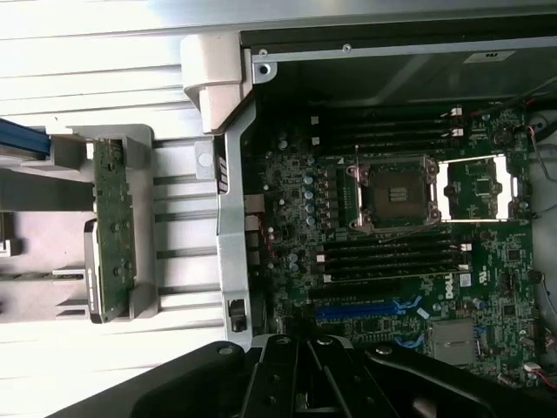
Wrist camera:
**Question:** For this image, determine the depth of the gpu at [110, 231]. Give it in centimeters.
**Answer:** 30.2

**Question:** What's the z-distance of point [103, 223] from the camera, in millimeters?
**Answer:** 291

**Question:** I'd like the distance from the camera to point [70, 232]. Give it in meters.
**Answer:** 0.363

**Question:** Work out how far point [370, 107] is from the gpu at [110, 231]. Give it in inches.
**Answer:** 10.9

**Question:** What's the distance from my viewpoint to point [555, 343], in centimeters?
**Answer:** 36.5

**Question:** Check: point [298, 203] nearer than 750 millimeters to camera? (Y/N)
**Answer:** Y

